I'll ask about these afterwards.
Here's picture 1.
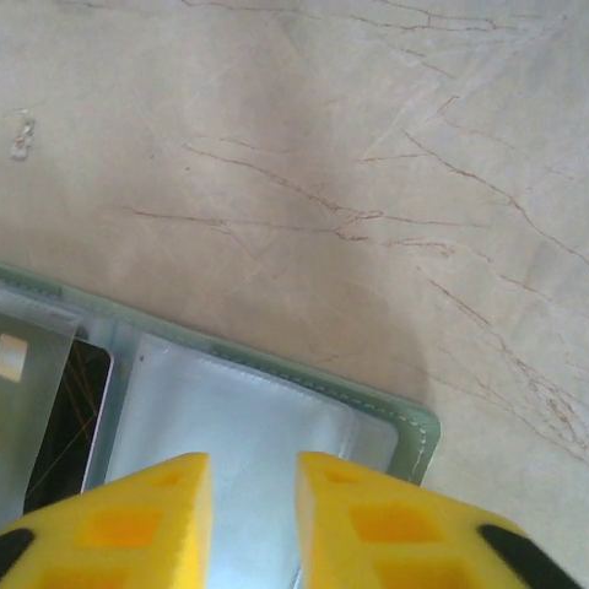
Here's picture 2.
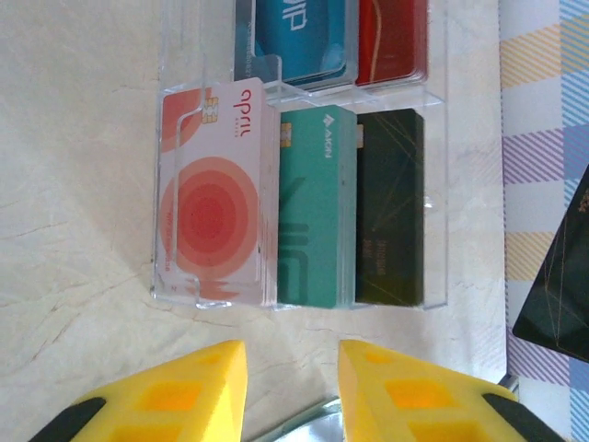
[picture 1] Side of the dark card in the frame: left.
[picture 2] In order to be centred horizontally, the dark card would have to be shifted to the left.
